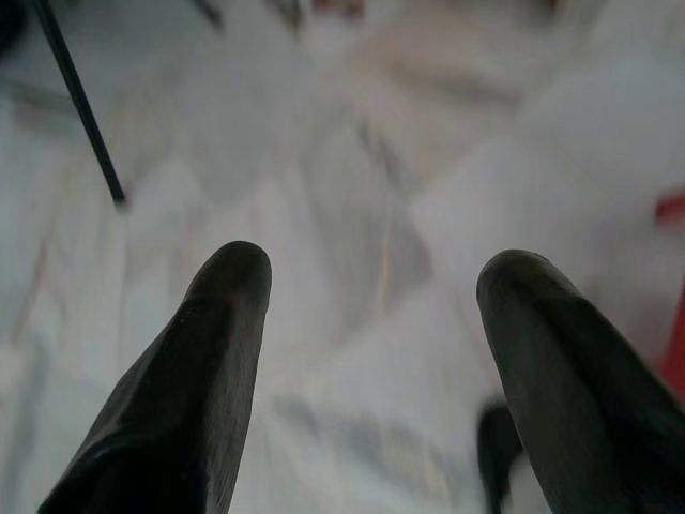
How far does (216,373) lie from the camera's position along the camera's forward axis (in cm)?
6.1

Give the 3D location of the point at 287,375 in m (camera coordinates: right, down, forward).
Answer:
(-0.090, 0.189, 0.676)

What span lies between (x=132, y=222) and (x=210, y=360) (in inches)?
34.41

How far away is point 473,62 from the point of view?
80.6 cm

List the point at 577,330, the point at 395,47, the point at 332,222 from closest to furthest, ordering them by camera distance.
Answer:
the point at 577,330 → the point at 332,222 → the point at 395,47

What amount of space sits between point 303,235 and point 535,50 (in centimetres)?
56.0

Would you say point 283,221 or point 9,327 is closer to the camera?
point 283,221

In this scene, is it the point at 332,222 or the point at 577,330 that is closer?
the point at 577,330

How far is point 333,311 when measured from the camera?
2.268ft

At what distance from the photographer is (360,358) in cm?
66.1

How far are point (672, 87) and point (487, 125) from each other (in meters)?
0.362

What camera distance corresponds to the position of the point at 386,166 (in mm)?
764

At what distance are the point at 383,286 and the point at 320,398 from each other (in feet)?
0.651

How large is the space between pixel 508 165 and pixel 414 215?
0.662ft

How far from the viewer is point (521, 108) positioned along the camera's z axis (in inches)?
31.00

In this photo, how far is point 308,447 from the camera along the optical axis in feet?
2.097

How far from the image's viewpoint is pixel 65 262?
84.9 cm

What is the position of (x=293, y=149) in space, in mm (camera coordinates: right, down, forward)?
(-95, -198, 806)

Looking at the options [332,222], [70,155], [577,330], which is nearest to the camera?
[577,330]

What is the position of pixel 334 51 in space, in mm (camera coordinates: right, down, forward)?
(-20, -400, 843)

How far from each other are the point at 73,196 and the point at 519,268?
1.000m

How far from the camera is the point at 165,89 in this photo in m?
0.898

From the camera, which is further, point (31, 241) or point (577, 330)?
point (31, 241)
